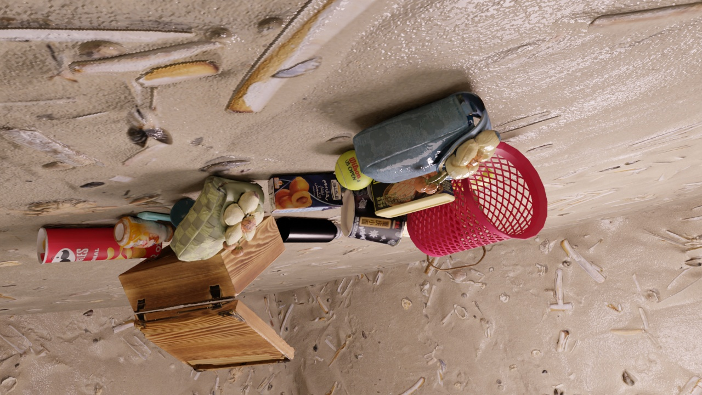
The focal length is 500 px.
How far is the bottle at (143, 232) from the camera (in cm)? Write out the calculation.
Edge pixels: (113, 228), (170, 240)
True size across the view ≈ 11.5 cm
Apparent size = √((170 − 113)² + (240 − 228)²) = 58 px
Distance from the camera = focal length × true size ÷ apparent size = 500 × 11.5 ÷ 58 = 99.1 cm
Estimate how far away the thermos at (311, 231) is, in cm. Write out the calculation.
Edge pixels: (278, 229), (339, 229)
True size across the view ≈ 15.8 cm
Apparent size = 339 − 278 = 61 px
Distance from the camera = focal length × true size ÷ apparent size = 500 × 15.8 ÷ 61 = 129.5 cm
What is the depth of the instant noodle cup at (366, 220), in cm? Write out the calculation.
Edge pixels: (340, 217), (406, 217)
True size across the view ≈ 13.7 cm
Apparent size = 406 − 340 = 66 px
Distance from the camera = focal length × true size ÷ apparent size = 500 × 13.7 ÷ 66 = 103.8 cm
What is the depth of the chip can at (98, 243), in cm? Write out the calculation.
Edge pixels: (37, 250), (162, 244)
True size across the view ≈ 25.4 cm
Apparent size = √((162 − 37)² + (250 − 244)²) = 125 px
Distance from the camera = focal length × true size ÷ apparent size = 500 × 25.4 ÷ 125 = 101.6 cm
